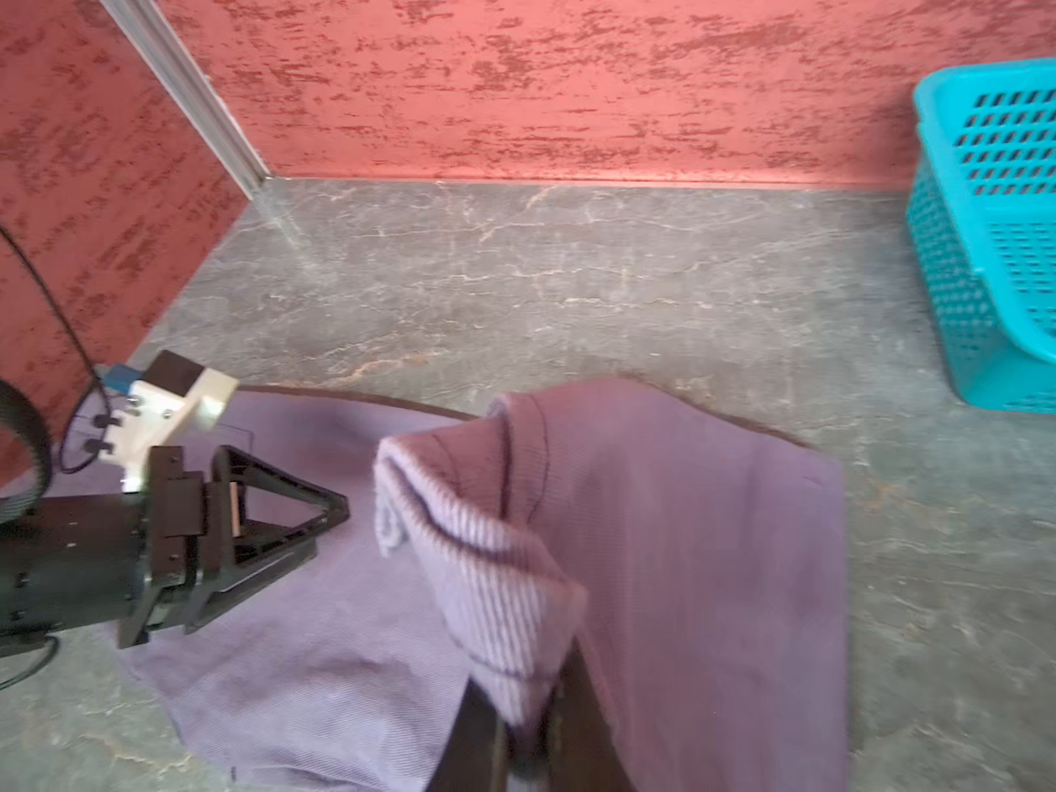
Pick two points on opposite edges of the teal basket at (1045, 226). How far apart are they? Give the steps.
Real size ≈ 24.4 cm
Edges: (1032, 60), (1032, 412)
Apparent size = 412 − 60 = 352 px
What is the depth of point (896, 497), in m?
0.303
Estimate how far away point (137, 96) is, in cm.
55.5
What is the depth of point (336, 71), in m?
0.530
